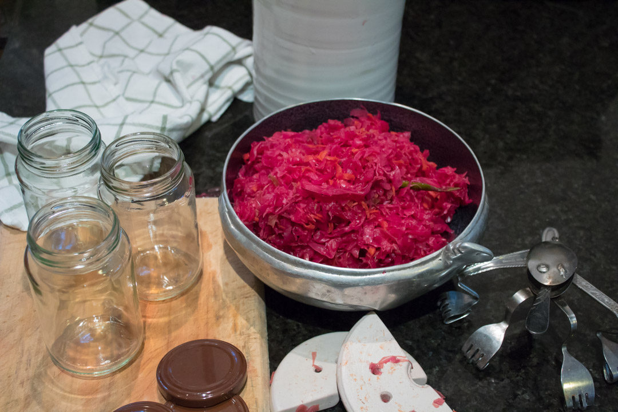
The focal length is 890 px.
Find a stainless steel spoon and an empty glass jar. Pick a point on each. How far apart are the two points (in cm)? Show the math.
Stainless steel spoon: pixel (548, 279), depth ≈ 68.3 cm
Empty glass jar: pixel (83, 286), depth ≈ 69.9 cm
Difference in the image plane ≈ 36.1 cm
Depth difference = 69.9 − 68.3 = 1.6 cm
Total distance = √(difference in the image plane² + depth difference²) = √(36.1² + 1.6²) = 36.1 cm
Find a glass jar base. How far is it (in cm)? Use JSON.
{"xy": [96, 346], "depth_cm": 69.6}
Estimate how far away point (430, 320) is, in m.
0.755
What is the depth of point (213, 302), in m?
0.742
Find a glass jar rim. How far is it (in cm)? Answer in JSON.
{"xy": [66, 215], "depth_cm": 65.9}
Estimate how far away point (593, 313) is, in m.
0.767
